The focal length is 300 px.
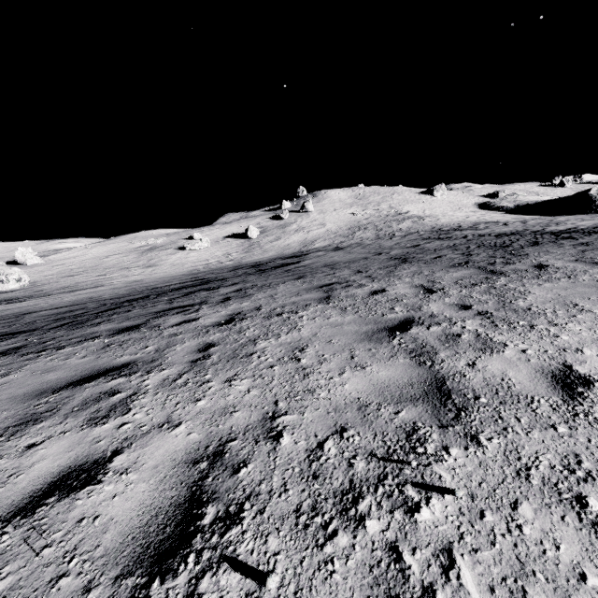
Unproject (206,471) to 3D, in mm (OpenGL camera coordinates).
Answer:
(-644, -1207, -2094)

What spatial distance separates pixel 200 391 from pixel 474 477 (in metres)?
2.49

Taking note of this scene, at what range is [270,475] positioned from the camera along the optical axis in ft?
6.58

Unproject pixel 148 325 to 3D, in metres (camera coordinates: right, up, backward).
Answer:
(-3.11, -0.55, -6.15)

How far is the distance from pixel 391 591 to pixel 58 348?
19.9ft

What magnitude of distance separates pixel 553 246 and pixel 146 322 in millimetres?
12380

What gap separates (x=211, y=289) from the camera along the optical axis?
1134cm

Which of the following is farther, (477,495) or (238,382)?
(238,382)

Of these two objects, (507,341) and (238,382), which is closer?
(238,382)

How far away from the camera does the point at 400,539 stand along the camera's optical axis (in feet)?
5.02

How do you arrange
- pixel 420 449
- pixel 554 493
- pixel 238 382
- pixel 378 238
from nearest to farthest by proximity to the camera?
pixel 554 493 < pixel 420 449 < pixel 238 382 < pixel 378 238

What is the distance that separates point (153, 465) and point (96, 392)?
5.40ft

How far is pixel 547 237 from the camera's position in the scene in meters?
12.6

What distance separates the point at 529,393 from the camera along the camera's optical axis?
8.36 ft

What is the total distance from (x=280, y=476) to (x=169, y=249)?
160ft

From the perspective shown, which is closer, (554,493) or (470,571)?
(470,571)

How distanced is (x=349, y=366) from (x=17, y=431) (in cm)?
325

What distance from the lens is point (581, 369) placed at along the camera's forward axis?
2828 mm

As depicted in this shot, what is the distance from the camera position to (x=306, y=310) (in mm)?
5746

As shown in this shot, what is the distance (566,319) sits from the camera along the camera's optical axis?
3982mm

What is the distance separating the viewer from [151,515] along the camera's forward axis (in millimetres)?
1810

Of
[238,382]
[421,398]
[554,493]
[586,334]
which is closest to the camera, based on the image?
[554,493]

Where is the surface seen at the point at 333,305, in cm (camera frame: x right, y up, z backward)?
(68, -12, -594)
